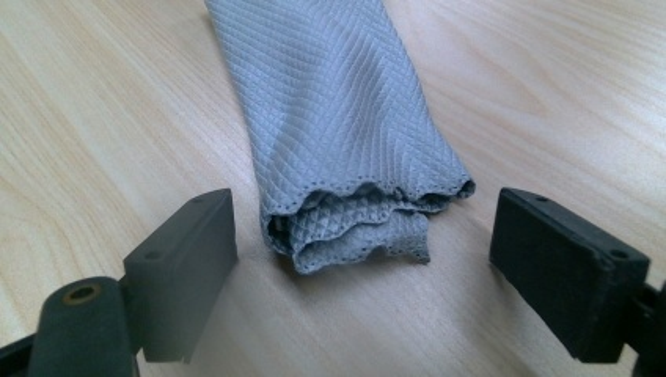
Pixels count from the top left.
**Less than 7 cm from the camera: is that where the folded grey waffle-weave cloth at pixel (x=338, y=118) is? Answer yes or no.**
No.

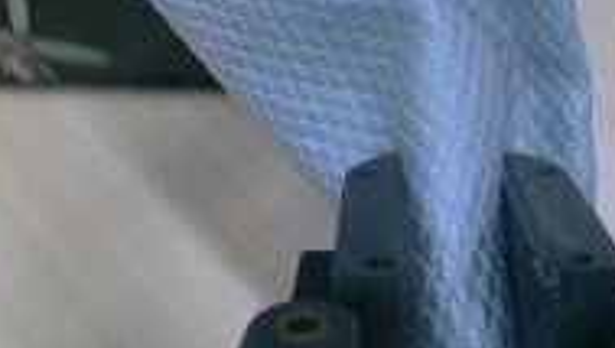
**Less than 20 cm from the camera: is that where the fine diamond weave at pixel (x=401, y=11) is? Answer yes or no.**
Yes.

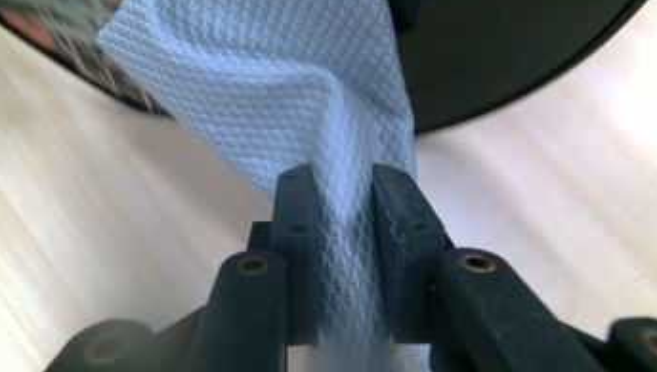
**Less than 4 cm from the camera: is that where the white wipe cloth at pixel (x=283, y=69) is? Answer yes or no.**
No.

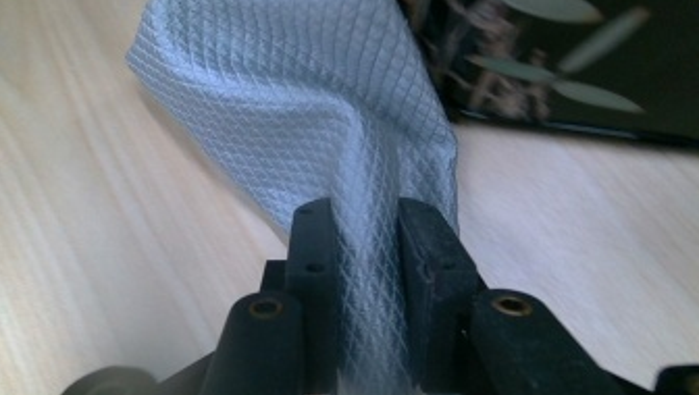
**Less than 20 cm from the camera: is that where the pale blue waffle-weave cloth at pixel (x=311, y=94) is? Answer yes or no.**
Yes.

